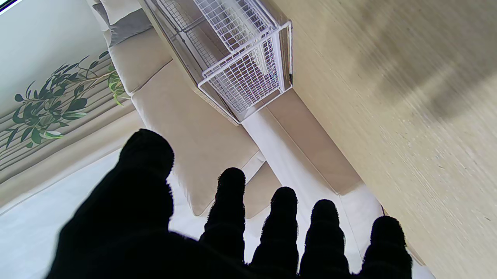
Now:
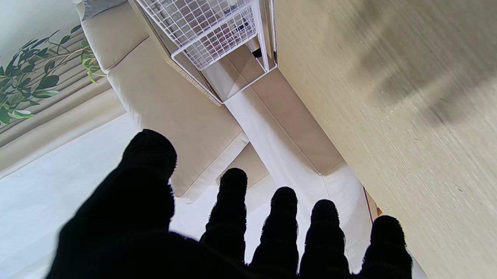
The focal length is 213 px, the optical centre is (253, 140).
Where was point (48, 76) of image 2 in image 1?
[77, 99]
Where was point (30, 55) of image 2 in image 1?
[61, 80]
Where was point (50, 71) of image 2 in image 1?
[79, 94]
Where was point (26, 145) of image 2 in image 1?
[55, 163]
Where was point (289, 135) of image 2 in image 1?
[305, 154]
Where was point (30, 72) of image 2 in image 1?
[61, 95]
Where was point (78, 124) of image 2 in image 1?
[103, 143]
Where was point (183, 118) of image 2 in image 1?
[201, 138]
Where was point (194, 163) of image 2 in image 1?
[212, 181]
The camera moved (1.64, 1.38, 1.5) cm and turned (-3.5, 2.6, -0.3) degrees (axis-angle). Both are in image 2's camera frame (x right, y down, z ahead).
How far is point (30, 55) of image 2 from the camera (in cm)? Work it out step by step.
In image 1: (61, 80)
Lens distortion: too large to triangulate
Estimated depth: about 58.5 cm
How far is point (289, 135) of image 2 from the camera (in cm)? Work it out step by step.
In image 1: (305, 154)
Lens distortion: small
Corrected for the turn = (305, 154) rotated by (3.5, -2.6, 0.3) degrees = (295, 141)
Parallax in x = 295 - 289 = 6 px, too small to triangulate
Estimated depth: about 51.9 cm
